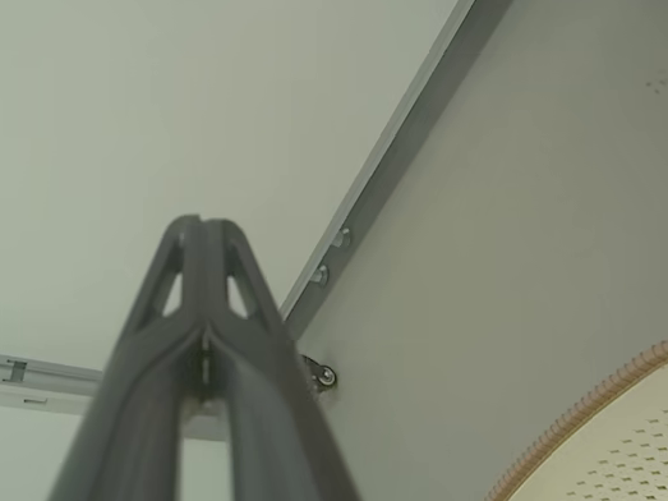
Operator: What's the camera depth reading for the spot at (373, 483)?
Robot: 0.921 metres.
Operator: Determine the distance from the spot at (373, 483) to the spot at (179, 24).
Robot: 0.661 metres.
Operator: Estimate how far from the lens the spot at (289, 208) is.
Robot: 0.948 metres.
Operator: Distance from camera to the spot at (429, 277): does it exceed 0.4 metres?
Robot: Yes.
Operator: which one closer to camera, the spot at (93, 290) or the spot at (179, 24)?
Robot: The spot at (179, 24).
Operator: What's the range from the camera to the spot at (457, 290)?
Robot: 0.833 metres.
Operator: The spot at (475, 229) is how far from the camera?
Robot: 0.820 metres.
